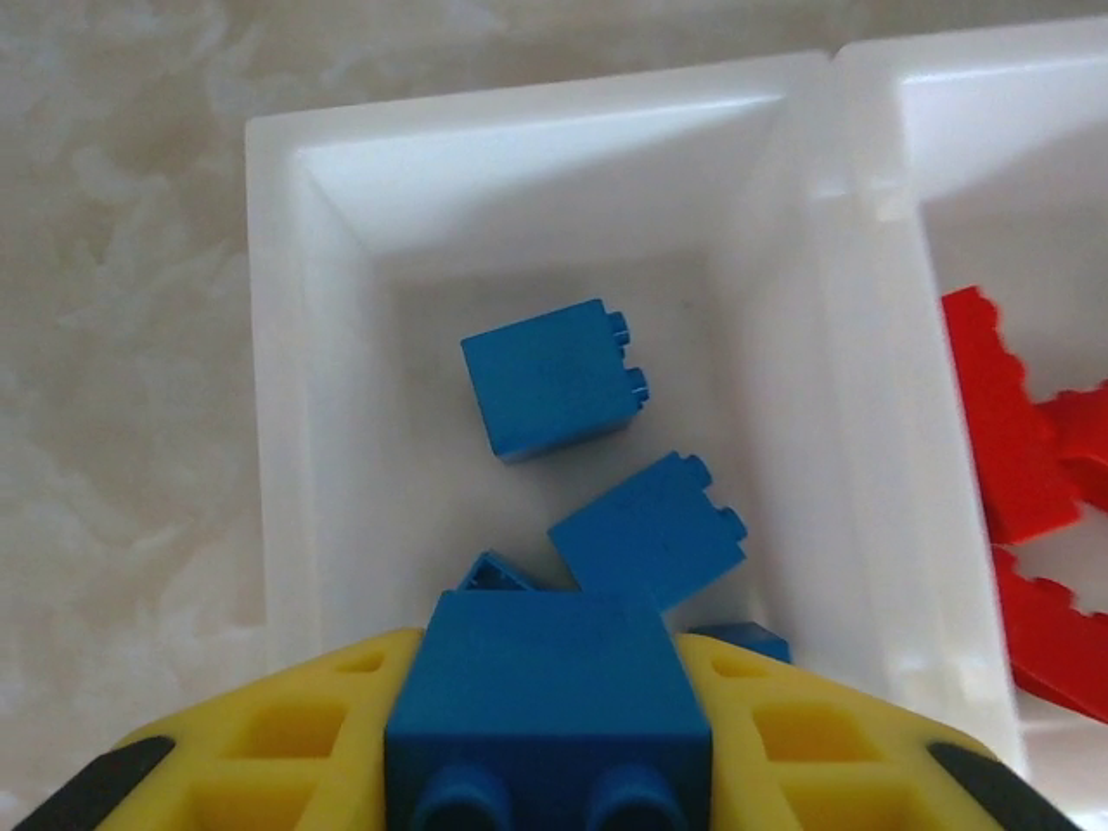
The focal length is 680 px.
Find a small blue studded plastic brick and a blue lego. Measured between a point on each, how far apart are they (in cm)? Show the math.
Small blue studded plastic brick: at (490, 575), depth ≈ 17.8 cm
Blue lego: at (551, 381), depth ≈ 17.4 cm
Gap across the image ≈ 5.3 cm
Depth gap = 17.8 - 17.4 = 0.4 cm
Straight-line distance = √(gap across the image² + depth gap²) = √(5.3² + 0.4²) = 5.3 cm
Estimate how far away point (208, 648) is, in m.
0.201
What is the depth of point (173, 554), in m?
0.206
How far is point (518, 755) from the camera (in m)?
0.067
